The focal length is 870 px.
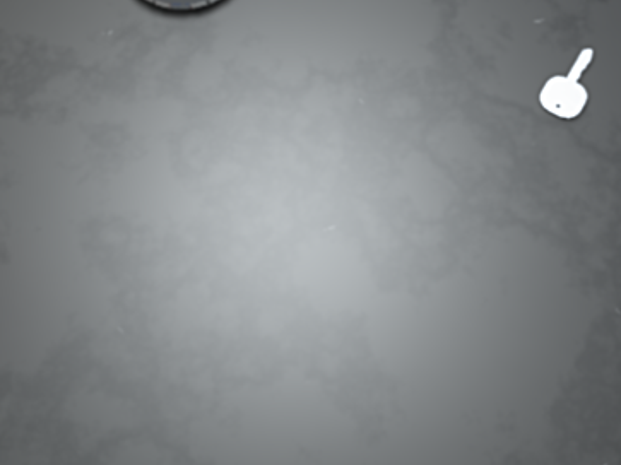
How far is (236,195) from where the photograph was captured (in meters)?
0.534

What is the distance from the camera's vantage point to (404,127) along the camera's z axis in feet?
1.787

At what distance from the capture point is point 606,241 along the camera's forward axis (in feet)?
1.676

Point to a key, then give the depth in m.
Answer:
[565,91], 0.544 m

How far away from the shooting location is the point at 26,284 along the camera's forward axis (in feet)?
1.711

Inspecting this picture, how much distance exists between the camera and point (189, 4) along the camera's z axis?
574 millimetres

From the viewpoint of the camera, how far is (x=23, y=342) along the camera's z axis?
1.671 ft
